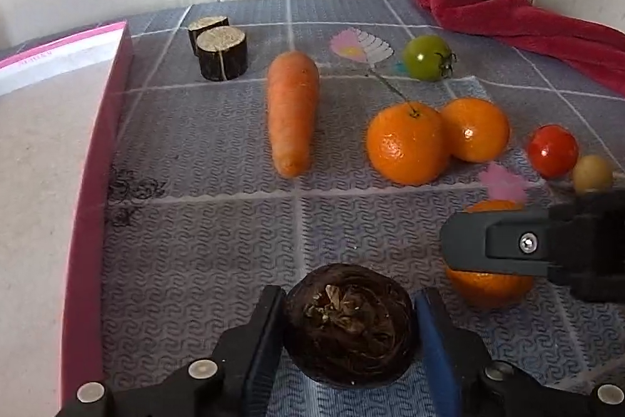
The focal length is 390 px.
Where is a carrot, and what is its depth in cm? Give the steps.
Location: (291, 84)
Edge pixels: (267, 114), (315, 114)
Size in the image = 315 − 267 = 48 px
Real size ≈ 2.3 cm
Depth = focal length × real size / size in the image = 390 × 2.3 / 48 = 18.7 cm
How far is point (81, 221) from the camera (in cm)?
12.0
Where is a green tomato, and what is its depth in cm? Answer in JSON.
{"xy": [426, 56], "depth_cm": 23.5}
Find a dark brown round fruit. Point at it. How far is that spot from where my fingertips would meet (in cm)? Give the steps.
Where the fingertips would meet: at (348, 295), depth ≈ 13.1 cm
Dark brown round fruit: at (350, 333), depth ≈ 9.8 cm
Ahead = object depth − fingertip depth = 9.8 − 13.1 = -3.3 cm
Right of the fingertips ≈ 0.1 cm
Down from the fingertips ≈ 0.2 cm
Total distance = √(ahead² + right² + down²) = √((-3.3)² + 0.1² + 0.2²) = 3.3 cm
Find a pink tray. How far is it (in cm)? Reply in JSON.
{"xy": [27, 138], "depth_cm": 18.5}
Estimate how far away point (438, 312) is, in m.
0.100
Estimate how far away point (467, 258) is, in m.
0.117
